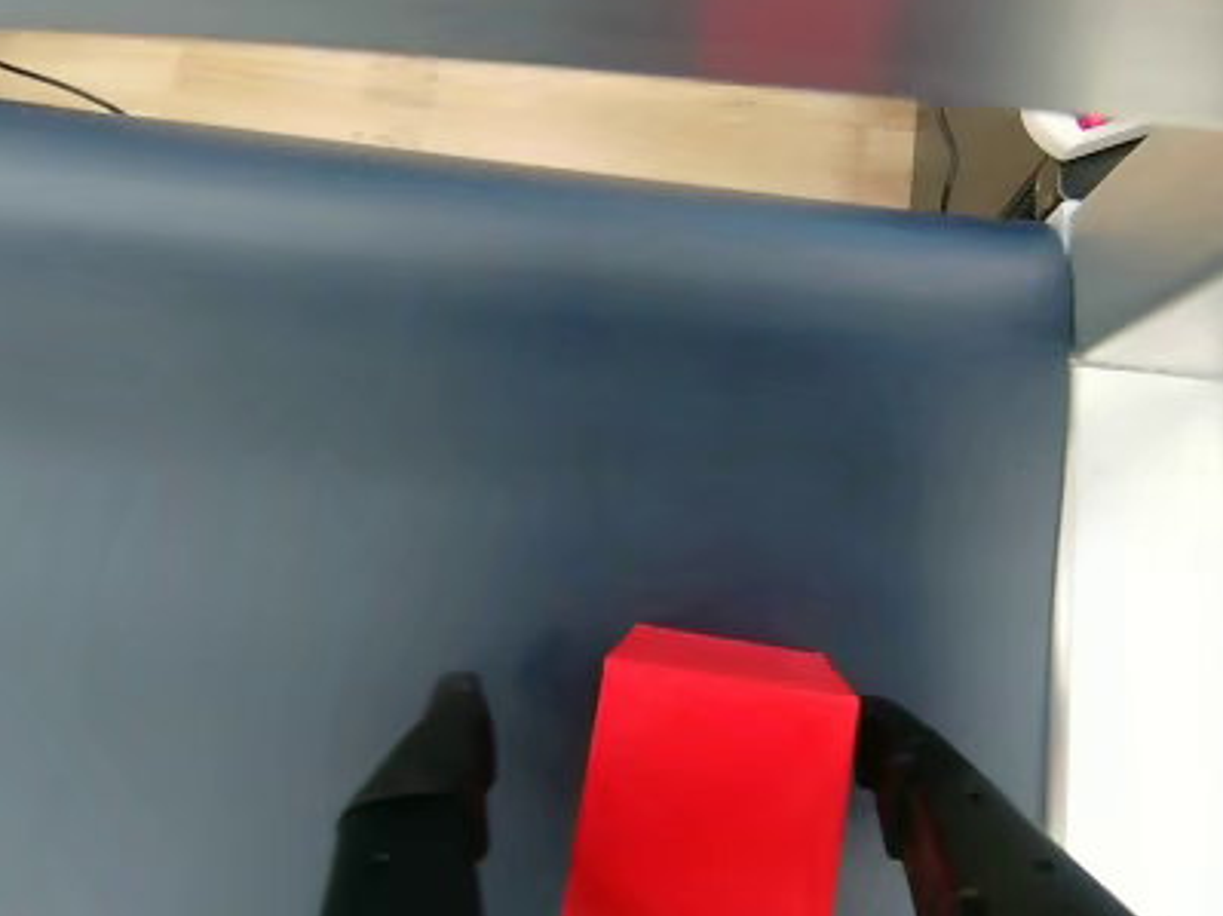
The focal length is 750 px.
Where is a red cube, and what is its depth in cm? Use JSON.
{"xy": [721, 755], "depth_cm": 9.4}
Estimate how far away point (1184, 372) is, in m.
0.124
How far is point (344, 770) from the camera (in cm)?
12.7
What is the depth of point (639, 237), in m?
0.130
